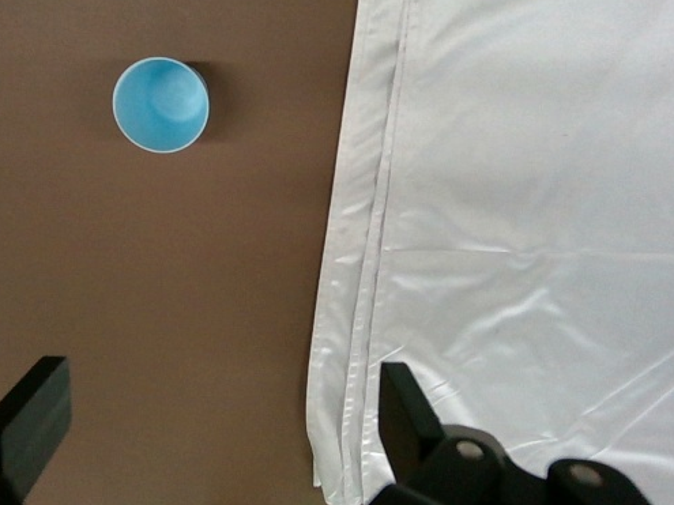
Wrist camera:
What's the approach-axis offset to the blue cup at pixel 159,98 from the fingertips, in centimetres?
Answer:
34.2 centimetres
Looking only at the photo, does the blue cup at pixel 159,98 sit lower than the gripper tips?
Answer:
no
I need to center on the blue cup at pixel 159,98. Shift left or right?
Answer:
left
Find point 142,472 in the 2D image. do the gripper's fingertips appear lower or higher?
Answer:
higher
